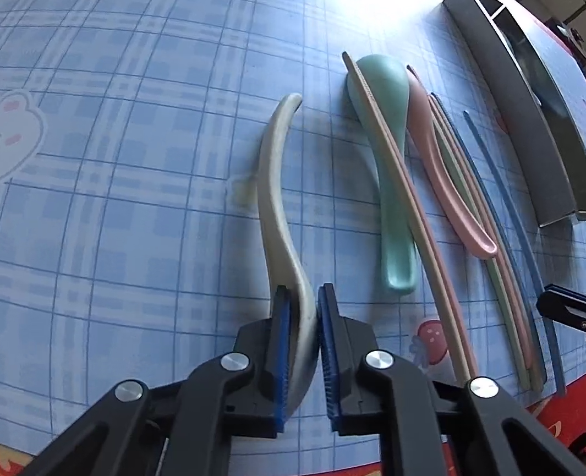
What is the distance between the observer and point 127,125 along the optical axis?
137 millimetres

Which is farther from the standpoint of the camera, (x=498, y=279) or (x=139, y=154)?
(x=498, y=279)

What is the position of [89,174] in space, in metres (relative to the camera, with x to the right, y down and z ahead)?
(-0.088, -0.026, 0.126)

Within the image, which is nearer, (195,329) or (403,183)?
(195,329)

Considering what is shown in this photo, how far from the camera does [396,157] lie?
15.7 centimetres

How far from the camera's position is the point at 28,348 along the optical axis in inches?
3.89

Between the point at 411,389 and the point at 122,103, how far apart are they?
162 millimetres

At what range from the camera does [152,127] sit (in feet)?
0.46

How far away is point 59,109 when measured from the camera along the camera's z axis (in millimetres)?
126

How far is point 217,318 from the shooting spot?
0.13m

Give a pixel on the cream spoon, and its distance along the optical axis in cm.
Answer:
[272,175], 13.5 cm

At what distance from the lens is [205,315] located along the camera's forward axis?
0.422 feet

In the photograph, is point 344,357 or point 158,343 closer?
point 344,357

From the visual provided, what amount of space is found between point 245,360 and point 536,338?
214 millimetres

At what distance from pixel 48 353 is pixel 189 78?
0.14m

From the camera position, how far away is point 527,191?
0.23m

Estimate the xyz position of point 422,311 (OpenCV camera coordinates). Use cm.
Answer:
(6.6, 3.9, 16.3)

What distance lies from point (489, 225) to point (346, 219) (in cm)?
10.4
